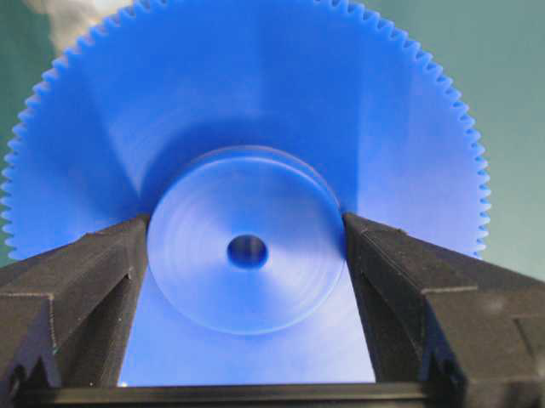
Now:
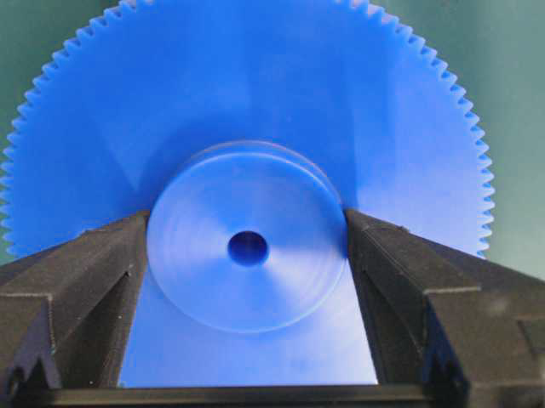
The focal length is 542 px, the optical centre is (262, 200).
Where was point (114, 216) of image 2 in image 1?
moved
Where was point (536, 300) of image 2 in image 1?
on the gripper
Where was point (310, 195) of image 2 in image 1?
moved
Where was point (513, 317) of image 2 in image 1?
on the gripper
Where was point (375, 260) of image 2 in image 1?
on the gripper
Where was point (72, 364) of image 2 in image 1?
on the gripper
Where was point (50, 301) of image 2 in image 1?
on the gripper
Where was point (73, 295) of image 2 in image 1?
on the gripper
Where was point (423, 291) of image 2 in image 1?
on the gripper
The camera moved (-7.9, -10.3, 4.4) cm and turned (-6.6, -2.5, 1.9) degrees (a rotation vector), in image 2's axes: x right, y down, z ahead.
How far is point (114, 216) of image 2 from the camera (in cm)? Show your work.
Match in image 1: it moved, so can't triangulate
Depth ≈ 17.6 cm
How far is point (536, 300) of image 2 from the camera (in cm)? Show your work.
Match in image 1: it moves with the camera, so can't triangulate
Depth ≈ 9.0 cm
